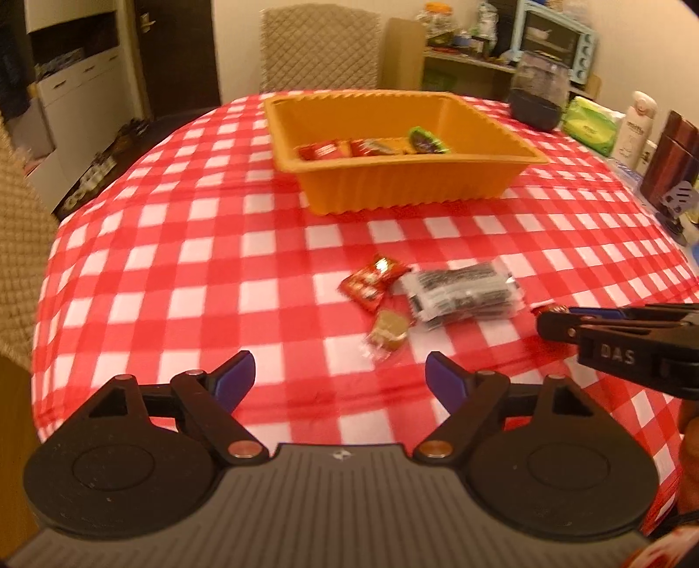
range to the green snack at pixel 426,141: 350 mm.
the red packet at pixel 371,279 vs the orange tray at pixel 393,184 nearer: The red packet.
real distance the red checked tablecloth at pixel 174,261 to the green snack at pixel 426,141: 298 mm.
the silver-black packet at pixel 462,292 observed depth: 208 mm.
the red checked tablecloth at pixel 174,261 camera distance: 251 mm.
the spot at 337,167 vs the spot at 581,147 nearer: The spot at 337,167.
